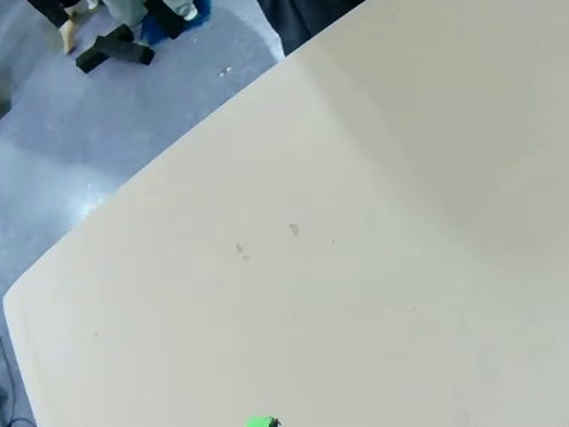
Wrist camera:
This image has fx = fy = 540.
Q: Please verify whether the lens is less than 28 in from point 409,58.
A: yes
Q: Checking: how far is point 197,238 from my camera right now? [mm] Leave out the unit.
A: 542
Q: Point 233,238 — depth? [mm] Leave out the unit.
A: 526
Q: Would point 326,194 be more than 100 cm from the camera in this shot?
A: no
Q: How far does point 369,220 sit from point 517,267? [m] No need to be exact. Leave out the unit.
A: 0.14
